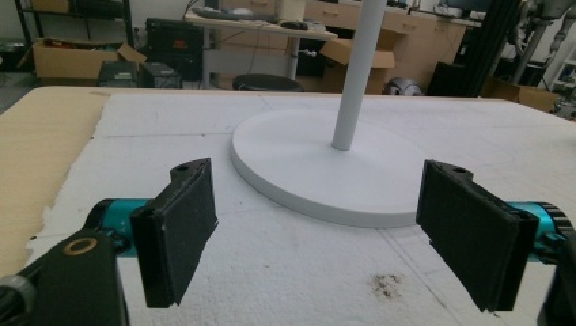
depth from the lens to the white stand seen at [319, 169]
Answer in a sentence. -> In camera coordinates, the white stand seen at [319, 169] has a depth of 0.25m.
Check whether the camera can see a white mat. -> yes
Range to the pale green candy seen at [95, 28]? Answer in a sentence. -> I can't answer that: there isn't a pale green candy in the photo.
